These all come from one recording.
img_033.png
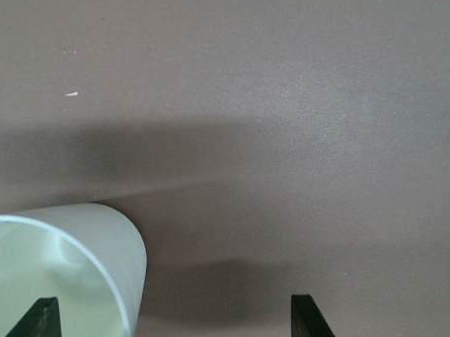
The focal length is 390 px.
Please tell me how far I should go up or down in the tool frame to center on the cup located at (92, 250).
Up by 3.6 cm
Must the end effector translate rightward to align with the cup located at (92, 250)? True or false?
False
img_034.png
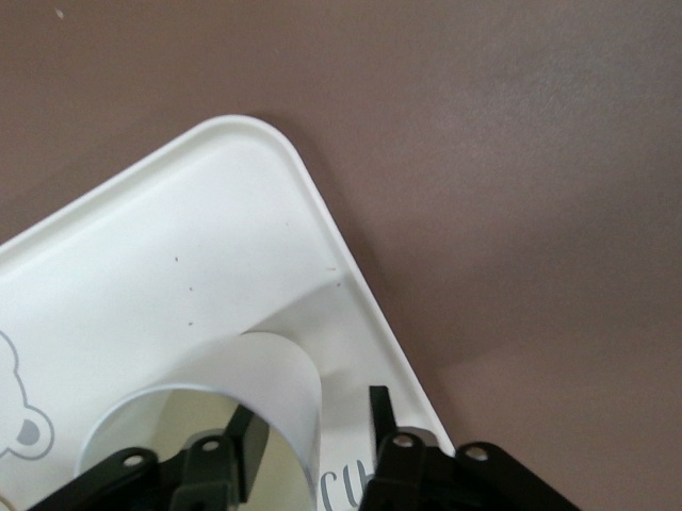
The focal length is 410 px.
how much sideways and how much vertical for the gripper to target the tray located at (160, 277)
Left by 8.0 cm, up by 4.5 cm
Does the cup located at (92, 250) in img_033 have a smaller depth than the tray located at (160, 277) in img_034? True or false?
True
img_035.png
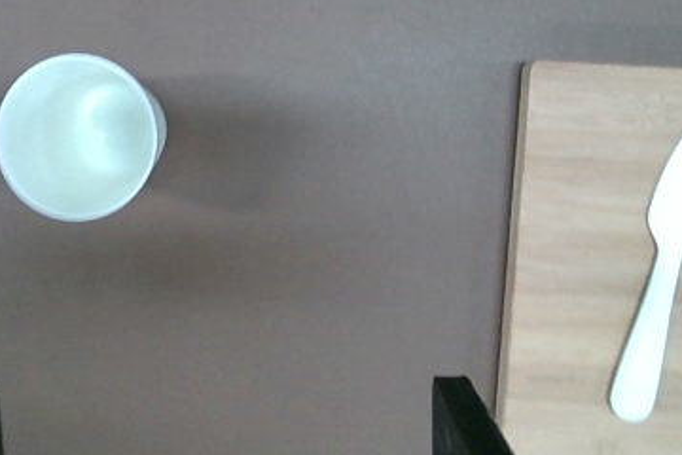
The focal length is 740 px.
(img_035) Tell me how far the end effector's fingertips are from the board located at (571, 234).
29.0 cm
